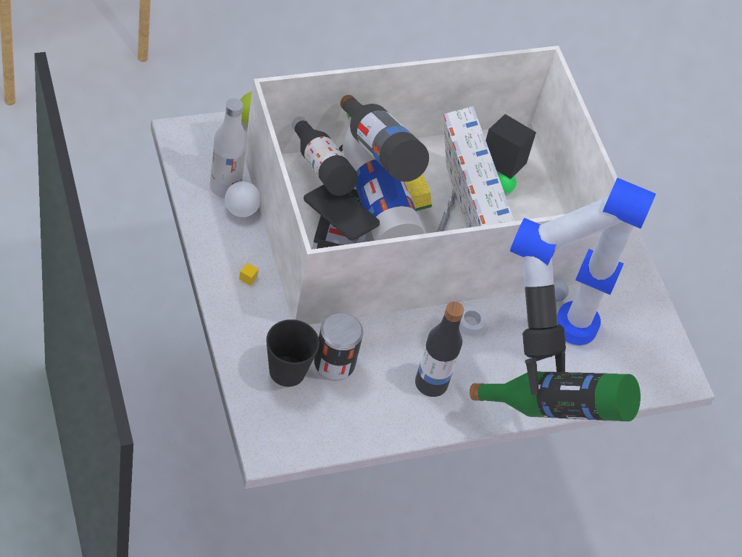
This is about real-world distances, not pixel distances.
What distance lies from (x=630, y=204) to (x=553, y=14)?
7.353 feet

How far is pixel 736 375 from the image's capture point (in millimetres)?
4084

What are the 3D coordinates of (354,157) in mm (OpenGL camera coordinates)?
(-30, 220, -2994)

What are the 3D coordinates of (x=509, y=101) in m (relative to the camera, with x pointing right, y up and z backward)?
(0.273, 0.348, -3.241)

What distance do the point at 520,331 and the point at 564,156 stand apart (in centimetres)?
38.3

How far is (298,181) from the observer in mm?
3150

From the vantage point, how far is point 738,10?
485.8 cm

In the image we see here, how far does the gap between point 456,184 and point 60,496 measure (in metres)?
1.186

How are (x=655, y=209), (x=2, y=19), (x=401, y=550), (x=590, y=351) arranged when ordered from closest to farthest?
(x=590, y=351) < (x=401, y=550) < (x=2, y=19) < (x=655, y=209)

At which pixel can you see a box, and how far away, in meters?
[473,170], 2.976 meters

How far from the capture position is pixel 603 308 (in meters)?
3.080

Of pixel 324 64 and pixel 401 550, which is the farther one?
pixel 324 64

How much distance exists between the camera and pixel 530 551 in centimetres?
371.8

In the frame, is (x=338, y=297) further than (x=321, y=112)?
No

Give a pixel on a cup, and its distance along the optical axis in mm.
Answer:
[290, 351], 2906 mm

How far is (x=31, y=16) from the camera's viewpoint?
445.0 cm

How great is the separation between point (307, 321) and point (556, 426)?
48.1 cm

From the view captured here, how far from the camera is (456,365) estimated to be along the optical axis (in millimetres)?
2959

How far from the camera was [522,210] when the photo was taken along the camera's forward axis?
3.187 metres
